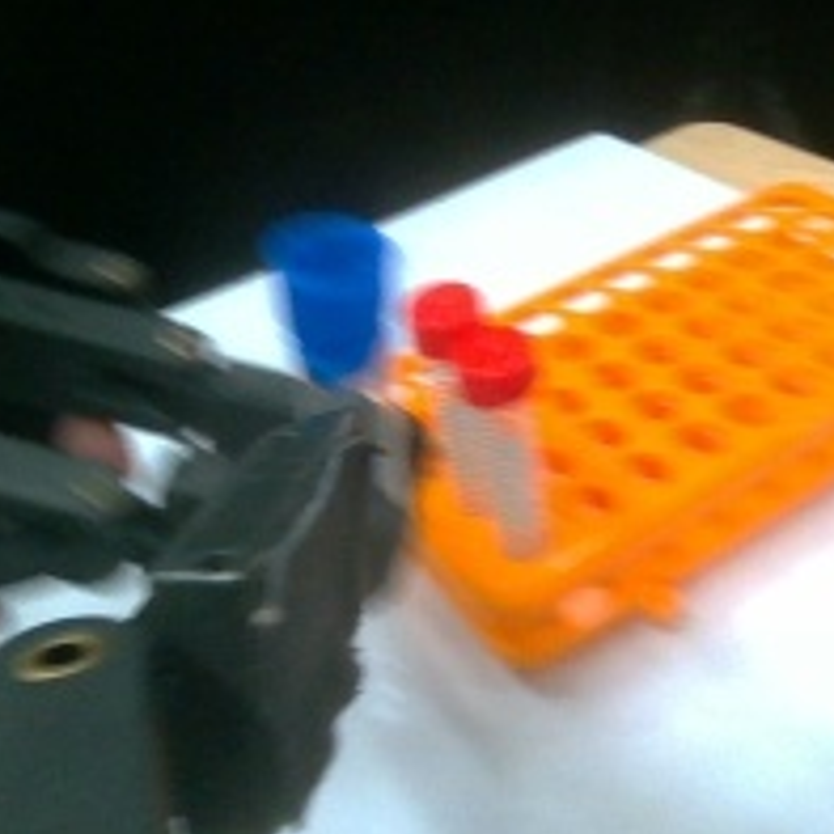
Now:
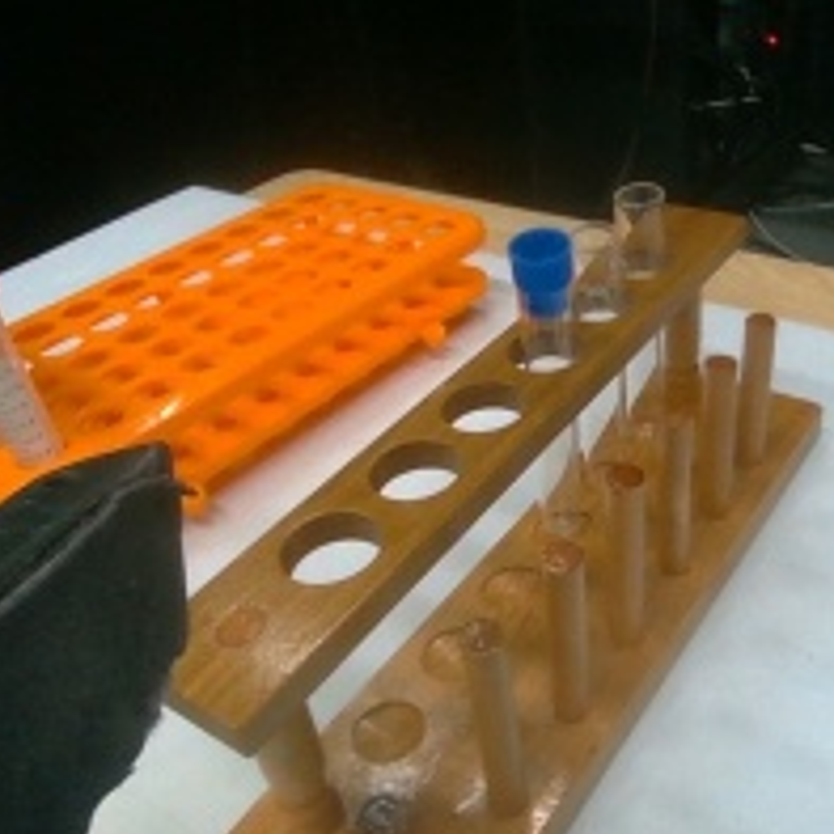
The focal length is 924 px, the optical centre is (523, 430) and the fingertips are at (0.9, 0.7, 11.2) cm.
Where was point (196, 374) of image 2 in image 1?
[701, 456]
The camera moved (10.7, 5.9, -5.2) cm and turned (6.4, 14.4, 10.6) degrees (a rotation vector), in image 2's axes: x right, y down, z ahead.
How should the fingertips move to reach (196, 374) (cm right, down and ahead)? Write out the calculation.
In image 1: (701, 456)
Lens distortion: small
With the camera's turn undone = (701, 456) rotated by (-6.4, -14.4, -10.6) degrees = (479, 547)
Shift in x = 479 - 196 = 283 px
Pixels from centre = 479 - 523 = -44 px
Depth = (focal length * move right - pixels from centre * move ahead) / shift = (924 * 10.7 - (-44) * (-5.2)) / 283 = (9886.8 - 228.8) / 283 = 9658 / 283 = 34.1 cm
Right of the camera = (x - centre x) * depth / focal length = (196 - 523) * 34.1 / 924 = -12.1 cm
Down from the camera = (y - centre y) * depth / focal length = (374 - 430) * 34.1 / 924 = -2.1 cm
Offset = (right, down, depth) - fingertips = (-12.1, -2.1, 34.1) - (0.9, 0.7, 11.2) = (-13.0, -2.8, 22.9) cm
Between the fingers? no
